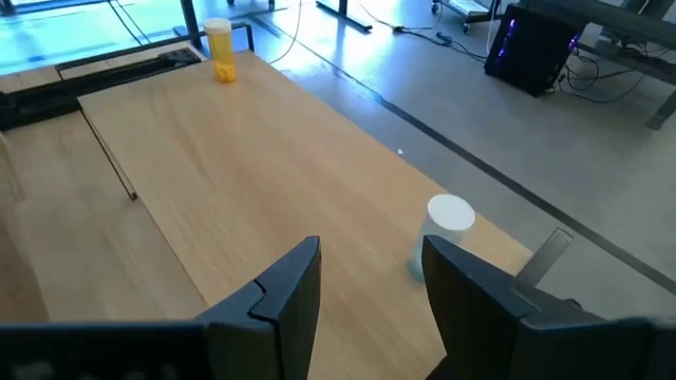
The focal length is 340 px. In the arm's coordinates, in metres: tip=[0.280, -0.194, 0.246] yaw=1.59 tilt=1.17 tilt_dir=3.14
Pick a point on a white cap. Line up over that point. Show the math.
White cap: at (217, 25)
Going straight down, the gripper lands at: (351, 369)
Offset right in the image ≈ -0.135 m
Offset up in the image ≈ 0.284 m
Image right, in the arm's axes = (cos(yaw), sin(yaw)) = (cos(1.59), sin(1.59)) = (-0.019, 1.000)
Image up, in the arm's axes = (-sin(yaw), cos(yaw)) = (-1.000, -0.019)
Move = offset right * image right + offset up * image up = -0.135 * (-0.019, 1.000) + 0.284 * (-1.000, -0.019) = (-0.281, -0.140) m
New position = tip + move = (0.280, -0.194) + (-0.281, -0.140) = (-0.001, -0.334) m
Distance to move = sqrt((-0.281)^2 + (-0.140)^2) = 0.314 m
Lined up before moving (within 0.02 m)? 0.314 >= 0.02, so no
